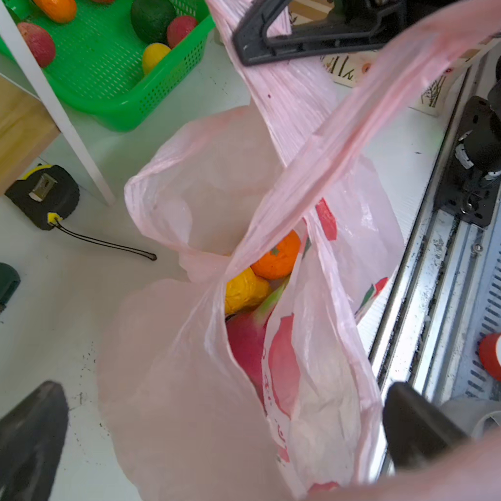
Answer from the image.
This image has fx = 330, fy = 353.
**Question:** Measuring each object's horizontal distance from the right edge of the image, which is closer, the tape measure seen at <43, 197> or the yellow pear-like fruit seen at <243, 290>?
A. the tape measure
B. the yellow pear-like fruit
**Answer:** B

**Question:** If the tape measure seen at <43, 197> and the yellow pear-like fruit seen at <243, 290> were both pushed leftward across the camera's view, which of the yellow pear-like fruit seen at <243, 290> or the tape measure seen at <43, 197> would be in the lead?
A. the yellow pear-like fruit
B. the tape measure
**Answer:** B

